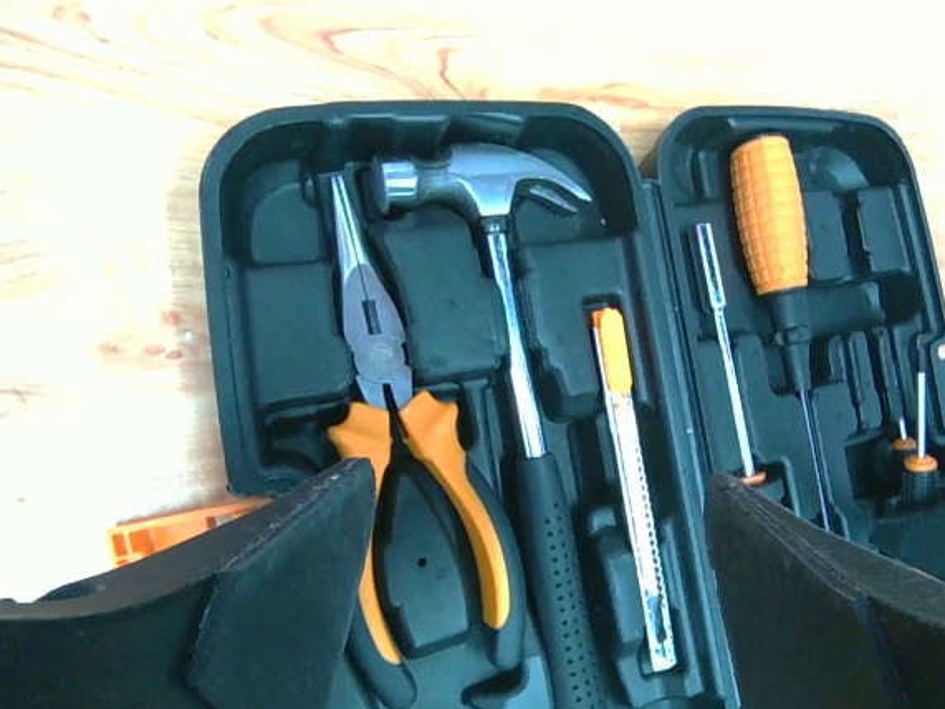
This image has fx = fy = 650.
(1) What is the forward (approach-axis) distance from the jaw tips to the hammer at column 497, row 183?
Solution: It's 11 cm.
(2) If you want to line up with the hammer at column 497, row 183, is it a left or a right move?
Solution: I'm going with left.
